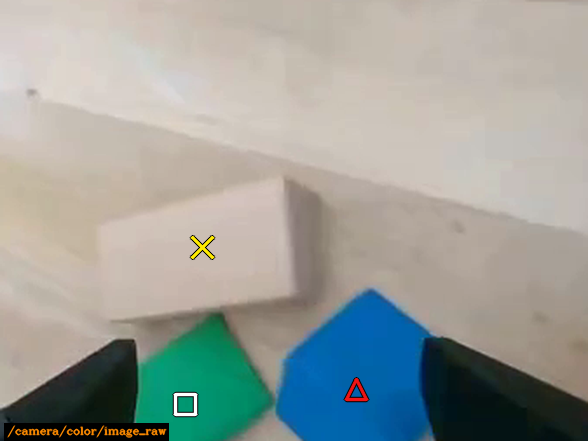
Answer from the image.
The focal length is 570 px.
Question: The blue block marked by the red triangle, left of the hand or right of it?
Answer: Right

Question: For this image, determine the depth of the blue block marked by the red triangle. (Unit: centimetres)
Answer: 11.7 cm

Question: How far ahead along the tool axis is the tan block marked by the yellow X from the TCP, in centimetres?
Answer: 4.2 cm

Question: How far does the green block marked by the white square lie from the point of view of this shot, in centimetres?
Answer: 14.5 cm

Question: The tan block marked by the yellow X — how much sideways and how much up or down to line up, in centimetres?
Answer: 1.6 cm to the left; 0.8 cm up

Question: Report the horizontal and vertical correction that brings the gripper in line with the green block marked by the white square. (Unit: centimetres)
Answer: 2.0 cm to the left; 3.0 cm down

